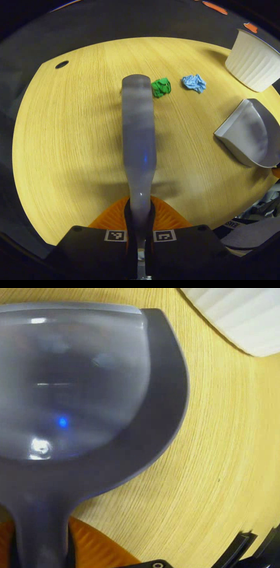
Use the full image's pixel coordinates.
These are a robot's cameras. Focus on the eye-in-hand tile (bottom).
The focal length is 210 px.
> Which one is less deep in the scene, the surface at (139, 539) or the dustpan at (41, 385)?
That would be the dustpan at (41, 385).
> Tell me the distance from the camera to the surface at (124, 411). Give it in millimetres. No need to be exact.
Approximately 154 mm.
> How much distance separates the camera from the surface at (112, 512) (millimetres)? No need to be exact.
Depth: 145 mm.
> How far off is the surface at (64, 343) from whoever took this picture (millimetres)? No need to be exact.
Roughly 136 mm from the viewpoint.
> For my depth test, please say which of the surface at (85, 513) and the surface at (158, 508) is the farther object.
It would be the surface at (158, 508).
